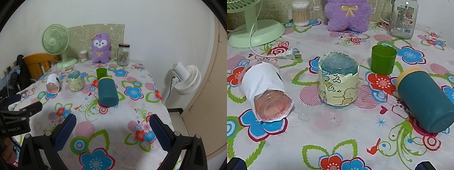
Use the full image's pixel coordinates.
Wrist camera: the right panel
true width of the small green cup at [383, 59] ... 5 centimetres
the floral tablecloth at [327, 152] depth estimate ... 27 centimetres
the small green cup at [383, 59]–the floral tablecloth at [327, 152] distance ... 22 centimetres
